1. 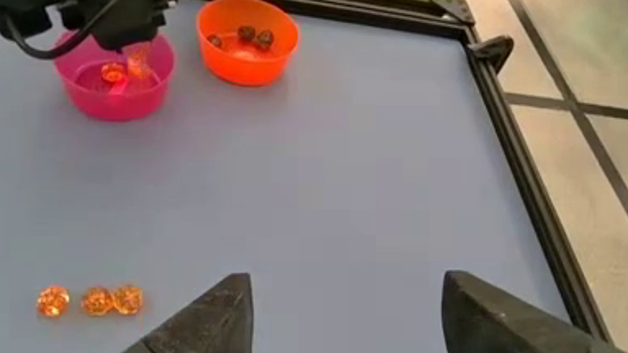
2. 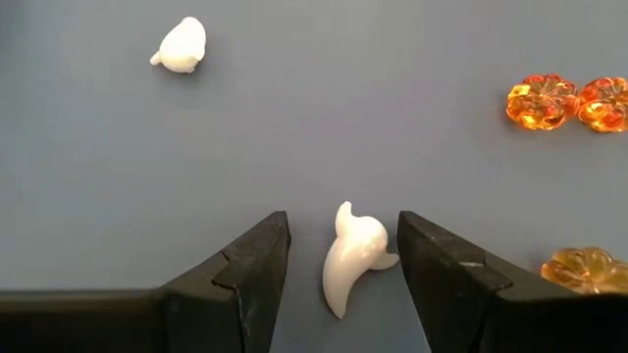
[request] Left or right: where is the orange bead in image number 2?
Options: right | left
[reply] right
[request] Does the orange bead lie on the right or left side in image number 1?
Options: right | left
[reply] left
